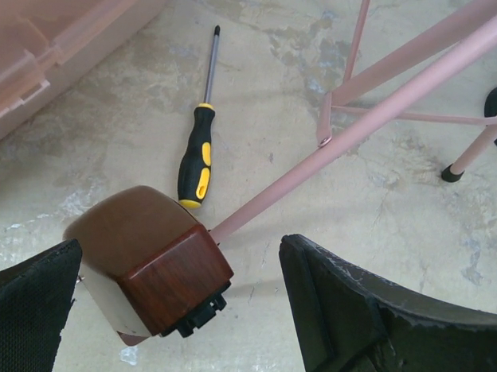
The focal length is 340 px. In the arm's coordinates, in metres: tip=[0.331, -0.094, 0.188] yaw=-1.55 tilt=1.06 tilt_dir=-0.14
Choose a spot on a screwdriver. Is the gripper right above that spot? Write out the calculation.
Screwdriver: at (197, 161)
Spot straight below the gripper: (185, 242)
Offset right in the picture ≈ 0.045 m
Offset up in the picture ≈ 0.079 m
Picture right, in the arm's axes = (cos(yaw), sin(yaw)) = (cos(-1.55), sin(-1.55)) = (0.021, -1.000)
Picture up, in the arm's axes = (-sin(yaw), cos(yaw)) = (1.000, 0.021)
Move = offset right · picture right + offset up · picture up = 0.045 · (0.021, -1.000) + 0.079 · (1.000, 0.021) = (0.080, -0.043) m
New position = tip + move = (0.331, -0.094) + (0.080, -0.043) = (0.411, -0.137) m
Length of the move = √(0.080² + (-0.043)²) = 0.091 m
Lined up (within 0.02 m)? 0.091 ≥ 0.02, so no
